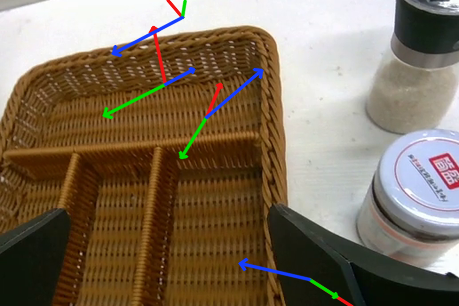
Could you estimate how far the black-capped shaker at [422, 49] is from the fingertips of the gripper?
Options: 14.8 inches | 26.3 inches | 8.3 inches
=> 8.3 inches
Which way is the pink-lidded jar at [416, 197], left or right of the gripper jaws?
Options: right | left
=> right
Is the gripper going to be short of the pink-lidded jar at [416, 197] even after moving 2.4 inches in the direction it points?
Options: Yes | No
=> No
